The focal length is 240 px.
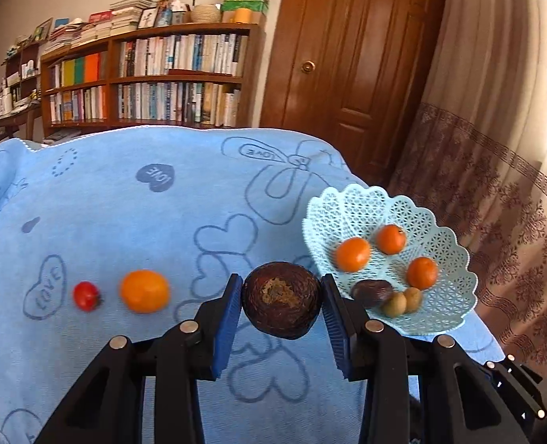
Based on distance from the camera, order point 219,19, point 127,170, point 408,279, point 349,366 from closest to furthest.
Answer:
point 349,366 < point 408,279 < point 127,170 < point 219,19

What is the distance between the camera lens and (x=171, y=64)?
0.950 meters

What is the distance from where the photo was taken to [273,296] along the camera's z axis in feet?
0.357

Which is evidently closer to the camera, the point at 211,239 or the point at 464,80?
the point at 211,239

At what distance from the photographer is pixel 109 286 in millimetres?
185

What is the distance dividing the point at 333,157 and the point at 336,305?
1.413 ft

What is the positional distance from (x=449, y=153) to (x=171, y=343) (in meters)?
1.097

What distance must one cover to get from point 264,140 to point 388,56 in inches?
41.39

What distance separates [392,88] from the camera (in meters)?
1.047

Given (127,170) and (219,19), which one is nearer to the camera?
(127,170)

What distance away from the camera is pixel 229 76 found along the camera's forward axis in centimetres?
94.2

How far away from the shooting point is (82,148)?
33.7 cm

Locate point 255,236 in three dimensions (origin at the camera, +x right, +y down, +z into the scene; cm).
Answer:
(-2.1, 1.6, 27.4)

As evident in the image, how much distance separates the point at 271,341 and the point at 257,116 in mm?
1268

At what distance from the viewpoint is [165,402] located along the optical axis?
44mm

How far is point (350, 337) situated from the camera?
7.3cm

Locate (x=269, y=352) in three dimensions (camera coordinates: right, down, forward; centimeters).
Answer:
(-0.4, 10.4, 17.4)

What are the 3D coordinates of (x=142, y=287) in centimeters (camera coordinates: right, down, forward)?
(-10.4, 5.2, 16.7)

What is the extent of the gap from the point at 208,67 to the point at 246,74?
20.2cm

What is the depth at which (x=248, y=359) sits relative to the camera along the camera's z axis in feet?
0.547

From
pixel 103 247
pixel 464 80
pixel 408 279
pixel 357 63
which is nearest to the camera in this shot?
pixel 103 247

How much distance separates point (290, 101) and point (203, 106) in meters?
0.456

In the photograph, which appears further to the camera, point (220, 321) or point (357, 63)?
point (357, 63)
